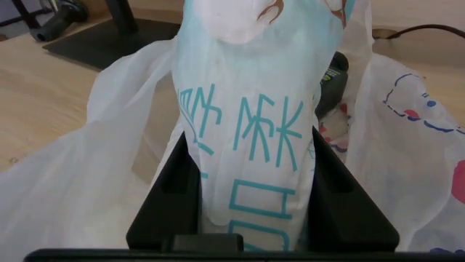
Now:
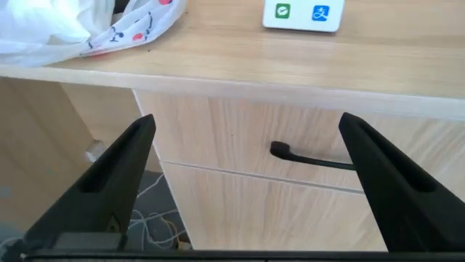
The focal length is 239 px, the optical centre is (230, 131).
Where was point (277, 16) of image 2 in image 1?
out of view
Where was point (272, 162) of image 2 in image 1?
out of view
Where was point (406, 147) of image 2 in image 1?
out of view
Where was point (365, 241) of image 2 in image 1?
out of view
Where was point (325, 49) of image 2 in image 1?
out of view
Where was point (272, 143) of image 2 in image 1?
out of view
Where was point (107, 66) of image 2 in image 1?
out of view
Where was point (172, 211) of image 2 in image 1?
out of view
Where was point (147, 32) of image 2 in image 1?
out of view
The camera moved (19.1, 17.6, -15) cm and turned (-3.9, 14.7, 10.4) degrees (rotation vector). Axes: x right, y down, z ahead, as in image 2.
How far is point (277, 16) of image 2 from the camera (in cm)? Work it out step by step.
In image 1: out of view, so can't triangulate
Estimated depth ≈ 28.4 cm
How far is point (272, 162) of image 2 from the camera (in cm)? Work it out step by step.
In image 1: out of view, so can't triangulate
Estimated depth ≈ 28.7 cm
